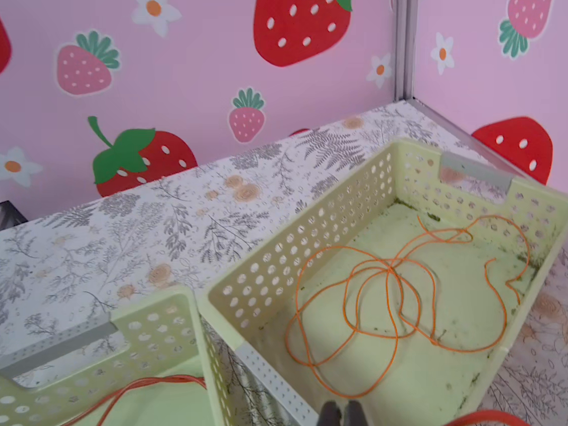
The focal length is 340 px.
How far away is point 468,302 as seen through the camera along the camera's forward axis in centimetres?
31.1

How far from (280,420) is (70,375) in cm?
17.5

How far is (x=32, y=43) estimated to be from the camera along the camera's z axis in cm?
52.1

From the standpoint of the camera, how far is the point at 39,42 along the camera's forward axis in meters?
0.522

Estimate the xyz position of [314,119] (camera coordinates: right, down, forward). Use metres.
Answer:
(0.067, -0.174, 0.688)

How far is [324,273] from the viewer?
0.378 meters

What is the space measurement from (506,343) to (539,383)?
98 mm

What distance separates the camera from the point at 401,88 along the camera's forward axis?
67.9cm

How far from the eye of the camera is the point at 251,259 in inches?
12.25

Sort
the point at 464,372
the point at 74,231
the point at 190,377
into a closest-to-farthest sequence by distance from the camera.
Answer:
the point at 464,372
the point at 190,377
the point at 74,231

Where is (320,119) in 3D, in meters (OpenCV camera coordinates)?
(0.079, -0.175, 0.692)

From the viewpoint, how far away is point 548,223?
0.294m

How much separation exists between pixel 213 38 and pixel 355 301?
44.4 centimetres

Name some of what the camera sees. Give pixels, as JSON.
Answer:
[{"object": "red cable", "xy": [466, 420]}]

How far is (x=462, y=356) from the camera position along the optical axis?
0.904 ft

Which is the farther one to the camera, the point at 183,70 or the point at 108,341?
the point at 183,70

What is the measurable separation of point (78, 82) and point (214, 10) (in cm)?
22.0

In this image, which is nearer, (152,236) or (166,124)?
(152,236)
